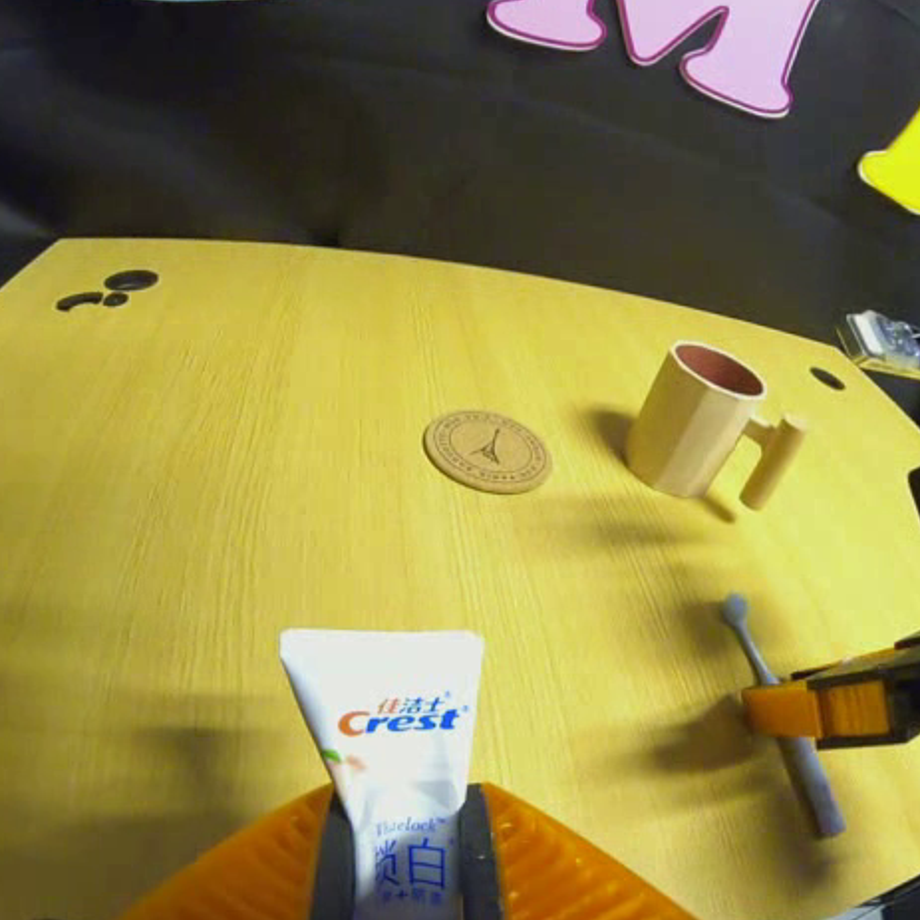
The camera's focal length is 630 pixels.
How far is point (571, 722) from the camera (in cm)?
30.4
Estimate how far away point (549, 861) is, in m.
0.102
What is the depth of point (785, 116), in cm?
47.9
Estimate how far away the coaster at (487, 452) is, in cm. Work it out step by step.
True size ≈ 9.6 cm
Opposite edges: (425, 439), (551, 464)
Apparent size = sqrt((551 - 425)^2 + (464 - 439)^2) = 128 px
Distance = focal length * true size / apparent size = 630 * 9.6 / 128 = 47.2 cm
